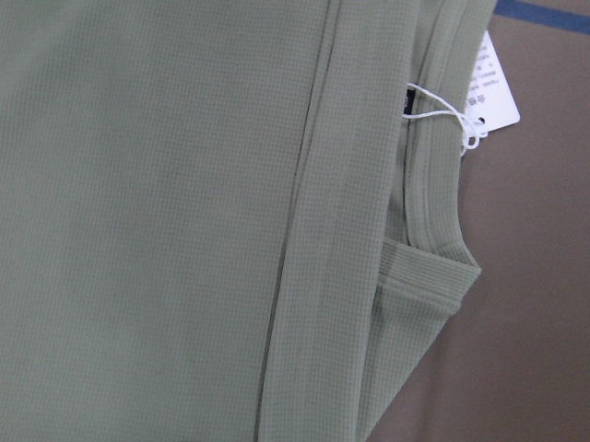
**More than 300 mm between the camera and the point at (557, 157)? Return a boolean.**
false

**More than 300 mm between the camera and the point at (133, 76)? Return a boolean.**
false

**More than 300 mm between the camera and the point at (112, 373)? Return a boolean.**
false

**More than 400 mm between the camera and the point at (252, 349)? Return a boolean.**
false

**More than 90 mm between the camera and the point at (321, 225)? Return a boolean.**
true

